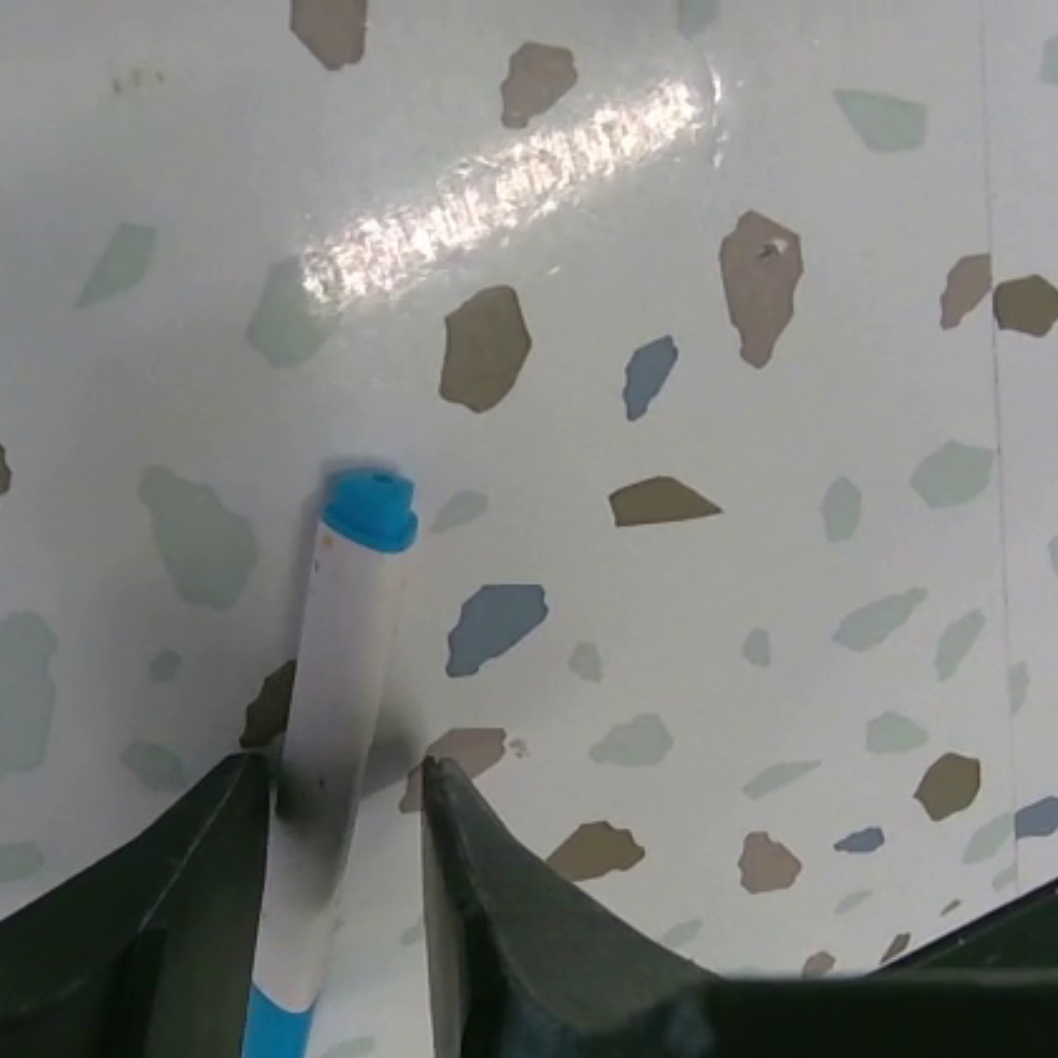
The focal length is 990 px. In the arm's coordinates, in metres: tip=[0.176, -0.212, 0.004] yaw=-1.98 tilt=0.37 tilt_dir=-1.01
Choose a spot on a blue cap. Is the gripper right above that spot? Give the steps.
Blue cap: at (369, 502)
Spot straight below the gripper: (339, 774)
Offset right in the image ≈ 0.005 m
Offset up in the image ≈ 0.044 m
Image right, in the arm's axes = (cos(yaw), sin(yaw)) = (cos(-1.98), sin(-1.98)) = (-0.398, -0.917)
Image up, in the arm's axes = (-sin(yaw), cos(yaw)) = (0.917, -0.398)
Move = offset right × image right + offset up × image up = 0.005 × (-0.398, -0.917) + 0.044 × (0.917, -0.398) = (0.038, -0.022) m
New position = tip + move = (0.176, -0.212) + (0.038, -0.022) = (0.214, -0.234) m
Length of the move = √(0.038² + (-0.022)²) = 0.044 m
Lined up (within 0.02 m)? 0.044 ≥ 0.02, so no
